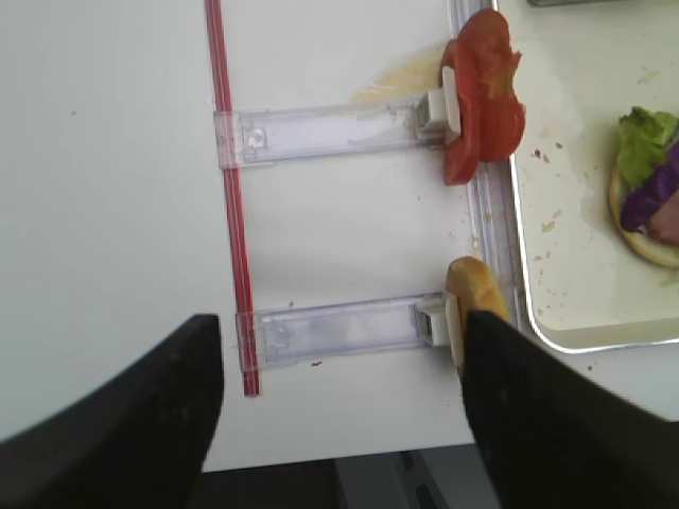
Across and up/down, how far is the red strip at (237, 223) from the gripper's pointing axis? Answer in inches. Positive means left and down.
(2.7, 2.1)
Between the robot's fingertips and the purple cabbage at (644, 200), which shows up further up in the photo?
The purple cabbage at (644, 200)
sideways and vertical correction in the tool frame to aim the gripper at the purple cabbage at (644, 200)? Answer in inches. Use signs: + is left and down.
(-7.5, 1.3)
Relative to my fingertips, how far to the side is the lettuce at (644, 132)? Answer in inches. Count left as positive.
-7.1
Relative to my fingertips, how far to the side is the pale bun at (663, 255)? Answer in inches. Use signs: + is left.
-8.3
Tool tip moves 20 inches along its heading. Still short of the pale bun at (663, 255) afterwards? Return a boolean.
False
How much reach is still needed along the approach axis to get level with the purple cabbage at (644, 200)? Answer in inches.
8.1
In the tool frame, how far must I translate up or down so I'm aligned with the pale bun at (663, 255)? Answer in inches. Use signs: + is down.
2.7
